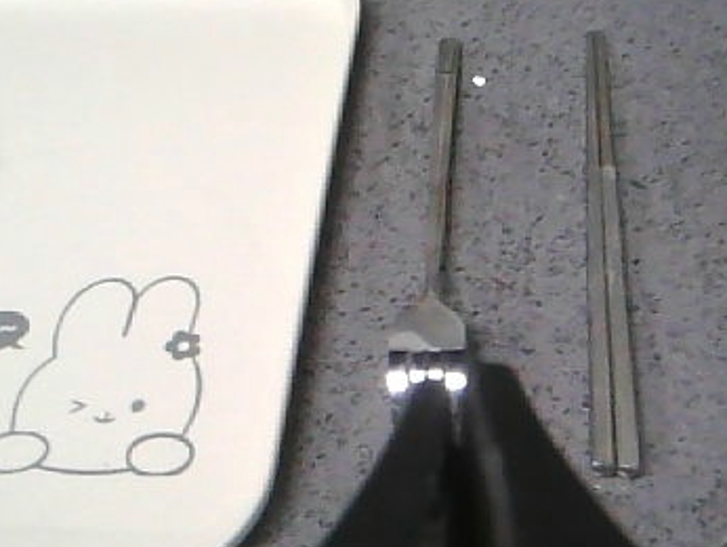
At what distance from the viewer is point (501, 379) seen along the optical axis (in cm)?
11.2

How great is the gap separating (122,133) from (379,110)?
0.332 ft

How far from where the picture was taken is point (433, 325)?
325 mm

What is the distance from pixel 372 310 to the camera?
347 mm

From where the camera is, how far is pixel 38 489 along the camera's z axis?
0.329 metres

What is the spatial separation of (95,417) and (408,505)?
10.58 inches

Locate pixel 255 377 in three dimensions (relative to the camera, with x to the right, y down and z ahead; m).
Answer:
(-0.034, 0.032, 0.336)

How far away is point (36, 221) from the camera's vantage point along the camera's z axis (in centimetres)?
39.2

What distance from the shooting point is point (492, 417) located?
3.99 inches

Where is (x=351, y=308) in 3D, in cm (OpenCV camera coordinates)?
(-0.4, 1.1, 34.9)

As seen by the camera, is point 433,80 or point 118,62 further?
point 118,62

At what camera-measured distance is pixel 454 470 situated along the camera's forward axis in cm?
9.5

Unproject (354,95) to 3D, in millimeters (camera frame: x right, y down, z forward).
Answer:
(-4, -70, 407)

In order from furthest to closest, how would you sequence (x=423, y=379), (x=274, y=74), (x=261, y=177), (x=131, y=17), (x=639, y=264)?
(x=131, y=17) > (x=274, y=74) > (x=261, y=177) > (x=639, y=264) > (x=423, y=379)

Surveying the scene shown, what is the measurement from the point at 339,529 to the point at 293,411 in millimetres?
247

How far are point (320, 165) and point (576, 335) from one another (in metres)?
0.110

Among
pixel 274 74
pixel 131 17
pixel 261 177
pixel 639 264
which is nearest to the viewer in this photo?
pixel 639 264

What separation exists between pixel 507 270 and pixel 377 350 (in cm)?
5.2

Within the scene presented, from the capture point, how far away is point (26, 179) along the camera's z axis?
0.404 meters

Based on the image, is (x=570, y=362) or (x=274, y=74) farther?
(x=274, y=74)

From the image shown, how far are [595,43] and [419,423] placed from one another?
0.330m

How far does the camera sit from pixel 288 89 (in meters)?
0.412
